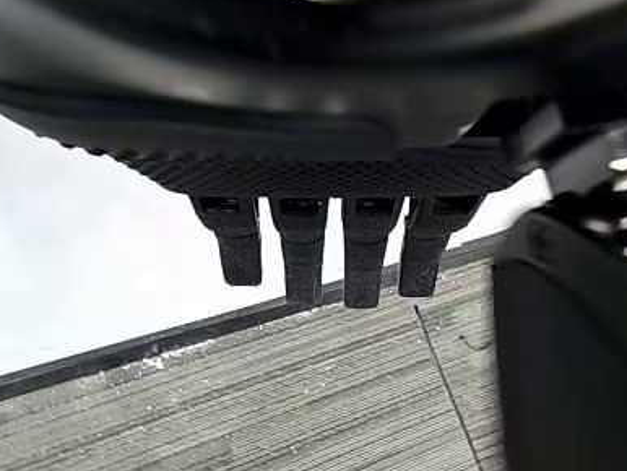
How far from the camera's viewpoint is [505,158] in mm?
72

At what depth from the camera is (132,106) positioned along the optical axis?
0.061 metres

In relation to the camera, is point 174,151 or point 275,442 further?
point 275,442

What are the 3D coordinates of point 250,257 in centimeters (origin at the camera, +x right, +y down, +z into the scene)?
(-1.8, 0.7, 14.5)

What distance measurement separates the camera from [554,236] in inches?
3.28

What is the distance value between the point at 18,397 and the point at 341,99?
23.83 inches

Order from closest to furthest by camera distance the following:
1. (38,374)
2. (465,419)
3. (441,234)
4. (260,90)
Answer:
(260,90), (441,234), (38,374), (465,419)

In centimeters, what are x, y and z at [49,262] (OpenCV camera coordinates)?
(-24.1, 2.6, 46.4)

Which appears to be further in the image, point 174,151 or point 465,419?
point 465,419

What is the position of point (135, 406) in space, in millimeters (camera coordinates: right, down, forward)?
(-199, 192, 545)

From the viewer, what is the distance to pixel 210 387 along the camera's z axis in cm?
56.2

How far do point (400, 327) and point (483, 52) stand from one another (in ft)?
1.957

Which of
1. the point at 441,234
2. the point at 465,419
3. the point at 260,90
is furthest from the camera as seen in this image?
the point at 465,419

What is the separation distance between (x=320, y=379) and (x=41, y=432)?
308 millimetres

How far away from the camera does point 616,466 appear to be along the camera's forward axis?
3.21 inches

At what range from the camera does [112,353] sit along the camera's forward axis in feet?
1.710

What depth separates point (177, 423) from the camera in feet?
1.789

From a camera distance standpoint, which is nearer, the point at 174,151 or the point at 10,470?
the point at 174,151

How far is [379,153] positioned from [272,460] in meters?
0.549

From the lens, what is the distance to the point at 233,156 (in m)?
0.073

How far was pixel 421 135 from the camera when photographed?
6.5cm

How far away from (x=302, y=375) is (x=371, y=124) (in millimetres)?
551

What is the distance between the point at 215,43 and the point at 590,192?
0.060m
